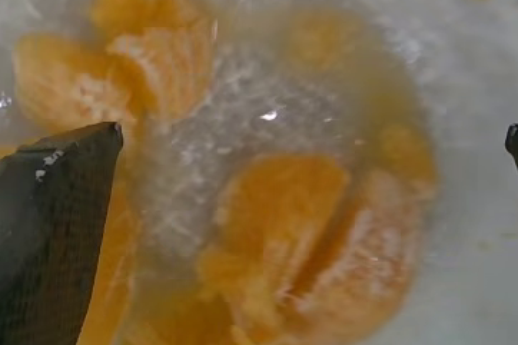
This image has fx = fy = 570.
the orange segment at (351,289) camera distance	14.1 centimeters
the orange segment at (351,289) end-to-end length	4.6 centimeters
